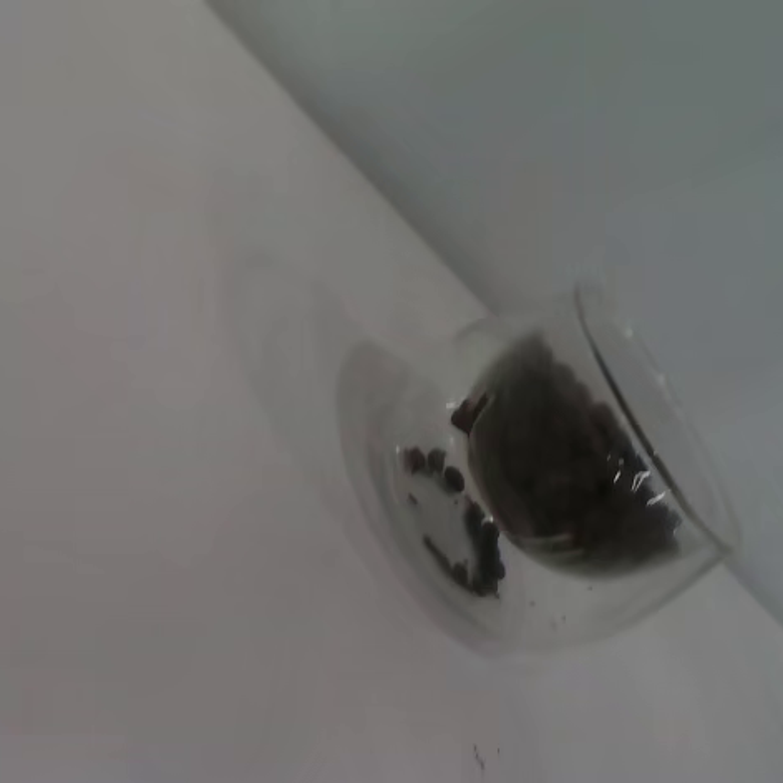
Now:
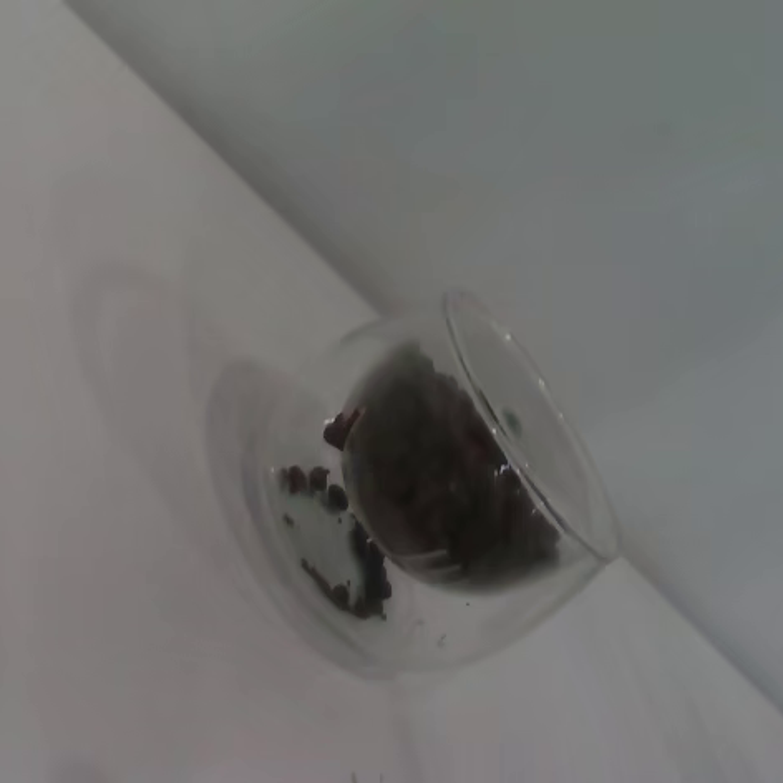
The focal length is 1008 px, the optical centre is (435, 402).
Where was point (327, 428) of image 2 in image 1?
[454, 413]
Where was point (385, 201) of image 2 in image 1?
[494, 188]
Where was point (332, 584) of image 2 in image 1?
[452, 562]
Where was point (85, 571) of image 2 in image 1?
[242, 541]
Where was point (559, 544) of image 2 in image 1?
[678, 533]
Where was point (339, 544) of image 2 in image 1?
[455, 524]
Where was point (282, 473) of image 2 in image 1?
[405, 454]
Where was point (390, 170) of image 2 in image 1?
[501, 157]
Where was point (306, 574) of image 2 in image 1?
[428, 553]
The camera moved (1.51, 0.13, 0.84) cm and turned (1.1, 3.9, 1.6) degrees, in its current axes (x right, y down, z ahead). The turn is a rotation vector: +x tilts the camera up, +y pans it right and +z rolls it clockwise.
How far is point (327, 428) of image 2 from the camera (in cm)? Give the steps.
In image 1: (454, 413)
Lens distortion: small
Corrected for the turn = (454, 413) rotated by (-1.1, -3.9, -1.6) degrees = (386, 433)
Parallax in x = 386 − 327 = 59 px
Pixels from centre = 386 − 435 = -49 px
Depth = (focal length × move right − pixels from centre × move ahead) ÷ parallax = (1008 × 1.51 − (-49) × 0.84) ÷ 59 = (1522.08 − (-41.16)) ÷ 59 = 1563.24 ÷ 59 = 26.5 cm
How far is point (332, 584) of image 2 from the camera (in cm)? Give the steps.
In image 1: (452, 562)
Lens distortion: small
Corrected for the turn = (452, 562) rotated by (-1.1, -3.9, -1.6) degrees = (388, 583)
Parallax in x = 388 − 332 = 56 px
Pixels from centre = 388 − 435 = -47 px
Depth = (focal length × move right − pixels from centre × move ahead) ÷ parallax = (1008 × 1.51 − (-47) × 0.84) ÷ 56 = (1522.08 − (-39.48)) ÷ 56 = 1561.56 ÷ 56 = 27.9 cm
